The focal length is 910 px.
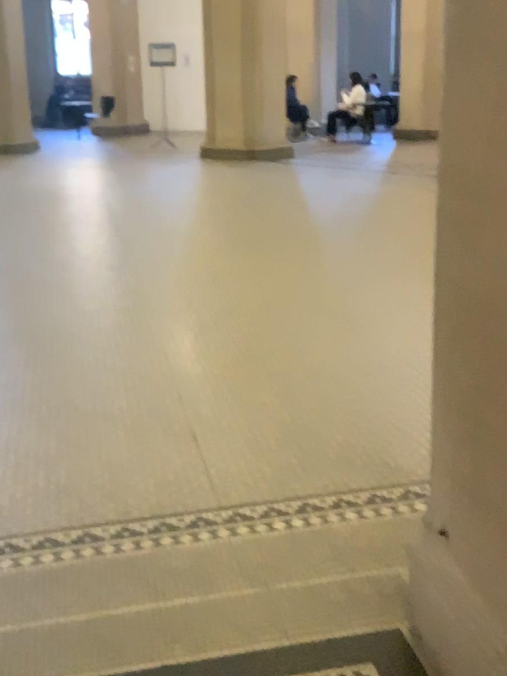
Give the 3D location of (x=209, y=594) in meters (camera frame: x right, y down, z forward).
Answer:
(-0.13, 0.74, 2.71)

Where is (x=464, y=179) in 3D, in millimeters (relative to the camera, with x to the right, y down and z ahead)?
(458, -344, 1949)

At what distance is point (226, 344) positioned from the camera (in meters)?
4.89

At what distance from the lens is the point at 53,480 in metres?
3.42

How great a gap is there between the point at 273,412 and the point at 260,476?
604 millimetres

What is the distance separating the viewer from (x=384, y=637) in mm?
2494

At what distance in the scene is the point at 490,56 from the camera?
70.9 inches

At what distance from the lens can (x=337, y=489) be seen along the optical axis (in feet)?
10.9

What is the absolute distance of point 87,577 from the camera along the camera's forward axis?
2800 mm

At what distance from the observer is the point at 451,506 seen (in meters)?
2.24

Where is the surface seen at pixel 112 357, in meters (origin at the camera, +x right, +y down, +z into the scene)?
(-0.73, 0.10, 4.74)

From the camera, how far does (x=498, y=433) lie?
1.96 meters

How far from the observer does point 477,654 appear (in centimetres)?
207
